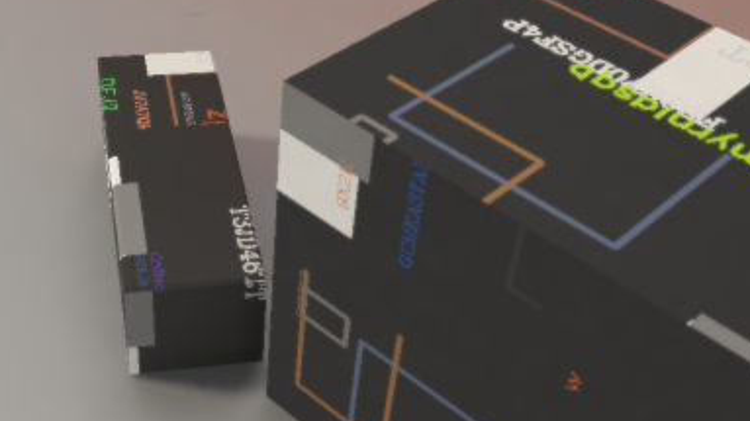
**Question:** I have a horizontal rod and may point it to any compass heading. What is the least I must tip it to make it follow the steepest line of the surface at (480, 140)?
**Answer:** ~0°

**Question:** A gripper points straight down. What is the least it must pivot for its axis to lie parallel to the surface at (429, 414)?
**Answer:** ~0°

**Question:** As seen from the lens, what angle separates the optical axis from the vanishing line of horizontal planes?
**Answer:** ~39°

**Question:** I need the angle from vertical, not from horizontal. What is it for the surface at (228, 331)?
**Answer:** ~0°

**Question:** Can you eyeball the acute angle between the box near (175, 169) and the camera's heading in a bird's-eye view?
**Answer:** ~18°

